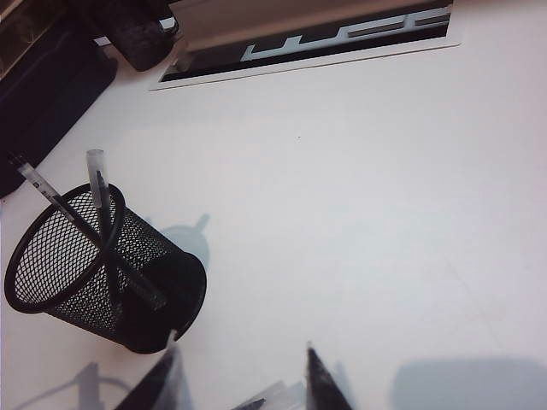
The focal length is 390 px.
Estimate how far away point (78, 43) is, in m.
0.565
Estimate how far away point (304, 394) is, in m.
0.224
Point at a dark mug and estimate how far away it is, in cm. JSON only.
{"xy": [130, 21], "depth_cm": 54.1}
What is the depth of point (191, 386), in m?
0.257
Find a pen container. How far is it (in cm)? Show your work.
Pixel: (108, 309)
Edge pixels: (24, 233), (203, 296)
Size in pixels = √((203 − 24)² + (296 − 233)²) = 190 px
Real size ≈ 12.8 cm
Depth = focal length × real size / size in pixels = 390 × 12.8 / 190 = 26.3 cm
